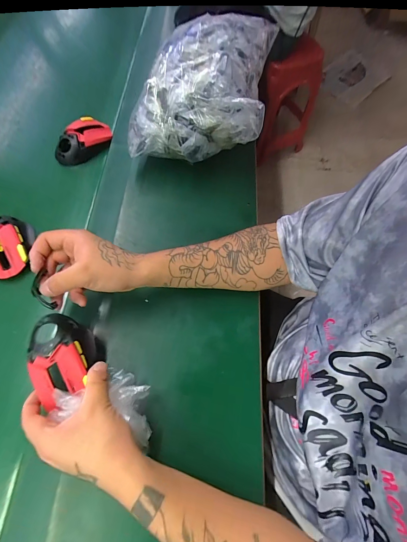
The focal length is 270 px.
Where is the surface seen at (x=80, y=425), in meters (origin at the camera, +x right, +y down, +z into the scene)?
(-0.129, 0.162, 0.288)

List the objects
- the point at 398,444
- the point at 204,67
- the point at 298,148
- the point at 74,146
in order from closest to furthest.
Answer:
the point at 398,444 → the point at 204,67 → the point at 74,146 → the point at 298,148

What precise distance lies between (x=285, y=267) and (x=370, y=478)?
0.25m

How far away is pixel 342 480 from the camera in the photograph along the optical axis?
0.995ft

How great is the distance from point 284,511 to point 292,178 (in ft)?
4.58

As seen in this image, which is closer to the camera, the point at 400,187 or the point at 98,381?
the point at 400,187

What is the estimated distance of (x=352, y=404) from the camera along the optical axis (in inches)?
11.75

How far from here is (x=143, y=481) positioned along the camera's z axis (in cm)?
27.0

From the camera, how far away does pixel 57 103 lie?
68.5cm

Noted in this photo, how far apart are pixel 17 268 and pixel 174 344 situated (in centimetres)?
26.4

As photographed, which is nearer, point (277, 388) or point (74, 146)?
point (277, 388)

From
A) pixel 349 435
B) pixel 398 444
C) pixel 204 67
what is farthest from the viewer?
pixel 204 67

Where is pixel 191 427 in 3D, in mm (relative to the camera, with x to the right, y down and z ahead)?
(-15, 205, 358)

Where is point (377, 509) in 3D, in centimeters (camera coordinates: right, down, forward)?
(15.1, 20.7, 23.8)

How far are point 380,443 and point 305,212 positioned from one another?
0.28 metres

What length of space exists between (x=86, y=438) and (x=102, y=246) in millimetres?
210

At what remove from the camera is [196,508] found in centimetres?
27.7

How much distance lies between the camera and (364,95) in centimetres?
148.0

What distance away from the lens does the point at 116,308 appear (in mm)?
418

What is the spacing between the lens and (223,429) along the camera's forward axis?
1.182 ft

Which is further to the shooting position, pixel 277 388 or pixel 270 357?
pixel 270 357

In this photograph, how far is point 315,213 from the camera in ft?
1.21

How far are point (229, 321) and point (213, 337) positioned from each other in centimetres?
3.5
